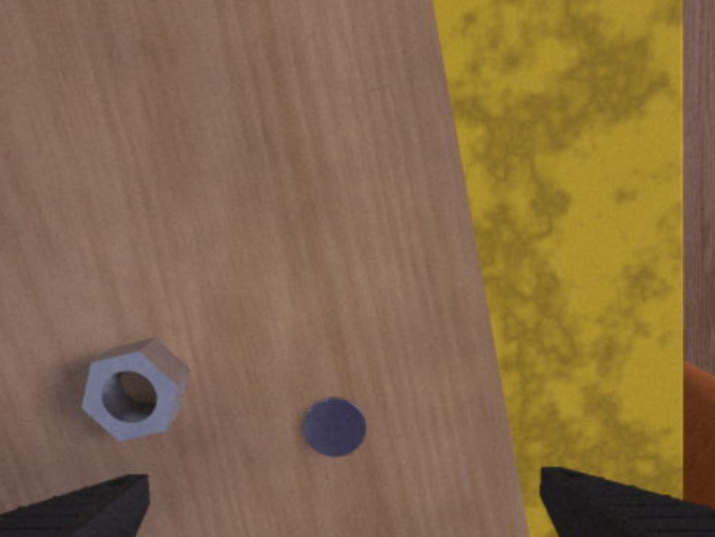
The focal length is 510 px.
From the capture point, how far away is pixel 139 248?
0.639 feet

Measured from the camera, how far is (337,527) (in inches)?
8.58

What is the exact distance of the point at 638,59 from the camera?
190 millimetres

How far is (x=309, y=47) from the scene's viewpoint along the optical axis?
0.605ft

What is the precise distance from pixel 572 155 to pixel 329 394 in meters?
0.131

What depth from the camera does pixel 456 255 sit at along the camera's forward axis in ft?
0.653

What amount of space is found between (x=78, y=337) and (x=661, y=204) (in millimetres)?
232

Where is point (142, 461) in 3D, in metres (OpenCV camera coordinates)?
(-0.090, 0.080, 0.210)

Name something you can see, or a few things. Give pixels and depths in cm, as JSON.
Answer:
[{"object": "nut", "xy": [126, 408], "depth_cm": 19.7}, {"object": "coin", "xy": [335, 426], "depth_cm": 20.8}]

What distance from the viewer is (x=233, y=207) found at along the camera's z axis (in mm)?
193

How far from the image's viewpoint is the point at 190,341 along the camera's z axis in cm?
20.2

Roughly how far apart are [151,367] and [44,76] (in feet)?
0.366

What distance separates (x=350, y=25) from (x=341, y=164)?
1.89 inches

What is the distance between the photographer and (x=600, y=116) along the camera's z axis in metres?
0.193

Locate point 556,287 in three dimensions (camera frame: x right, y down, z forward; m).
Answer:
(0.078, 0.008, 0.204)
